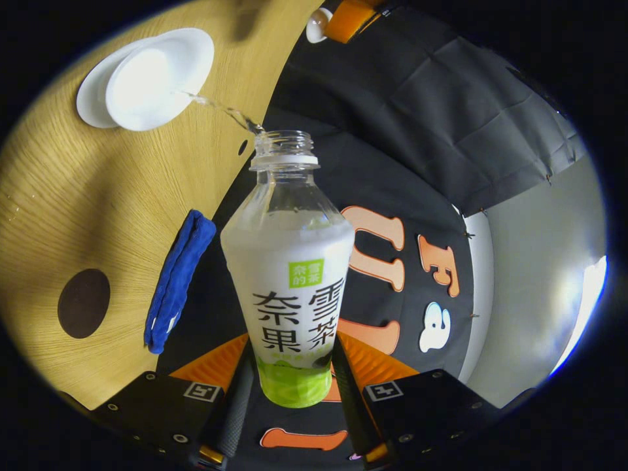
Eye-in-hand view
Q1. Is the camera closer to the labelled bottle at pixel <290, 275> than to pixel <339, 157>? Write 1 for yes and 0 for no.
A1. 1

